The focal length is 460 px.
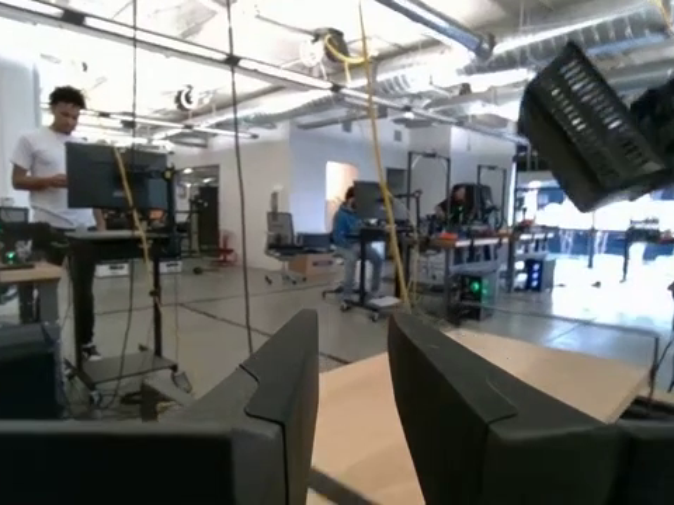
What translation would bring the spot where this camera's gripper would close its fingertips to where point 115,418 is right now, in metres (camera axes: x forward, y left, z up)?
(2.236, 1.192, -0.874)

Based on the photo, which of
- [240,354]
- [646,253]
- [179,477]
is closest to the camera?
[179,477]

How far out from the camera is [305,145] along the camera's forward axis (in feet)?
20.842

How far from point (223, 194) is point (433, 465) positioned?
6.225 m

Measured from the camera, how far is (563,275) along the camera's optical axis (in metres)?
5.562

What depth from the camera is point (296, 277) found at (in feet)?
21.196

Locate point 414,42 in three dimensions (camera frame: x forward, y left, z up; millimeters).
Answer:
(4794, -802, 2186)

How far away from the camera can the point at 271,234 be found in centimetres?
644.9

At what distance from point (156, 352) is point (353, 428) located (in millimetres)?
3089

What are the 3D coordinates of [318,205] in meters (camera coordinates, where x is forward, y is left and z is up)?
(6.445, 0.281, 0.663)

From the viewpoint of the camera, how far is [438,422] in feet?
0.244

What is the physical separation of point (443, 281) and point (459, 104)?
2182 millimetres

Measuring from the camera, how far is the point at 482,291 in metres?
4.905

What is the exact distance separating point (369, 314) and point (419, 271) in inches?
30.87

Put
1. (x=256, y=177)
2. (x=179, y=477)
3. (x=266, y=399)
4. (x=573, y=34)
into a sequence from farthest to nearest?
(x=256, y=177), (x=573, y=34), (x=266, y=399), (x=179, y=477)

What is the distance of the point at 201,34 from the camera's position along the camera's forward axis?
4232mm

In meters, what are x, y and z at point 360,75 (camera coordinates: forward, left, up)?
(5.079, -0.248, 1.971)

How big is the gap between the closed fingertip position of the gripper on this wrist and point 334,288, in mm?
5602

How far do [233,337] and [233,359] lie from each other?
575 mm

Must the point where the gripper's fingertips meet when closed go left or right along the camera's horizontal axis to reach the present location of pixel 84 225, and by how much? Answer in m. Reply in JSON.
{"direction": "left", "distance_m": 1.576}

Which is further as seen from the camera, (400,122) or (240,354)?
(400,122)

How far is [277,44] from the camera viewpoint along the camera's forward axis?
4.572 m

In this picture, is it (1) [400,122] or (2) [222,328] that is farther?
(1) [400,122]

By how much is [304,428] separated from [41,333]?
94.92 inches

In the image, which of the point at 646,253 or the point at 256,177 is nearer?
the point at 646,253

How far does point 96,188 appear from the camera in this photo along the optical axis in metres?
2.570

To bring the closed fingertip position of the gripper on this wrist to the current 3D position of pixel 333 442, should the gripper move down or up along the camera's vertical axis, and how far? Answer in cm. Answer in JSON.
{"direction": "down", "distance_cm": 9.5}
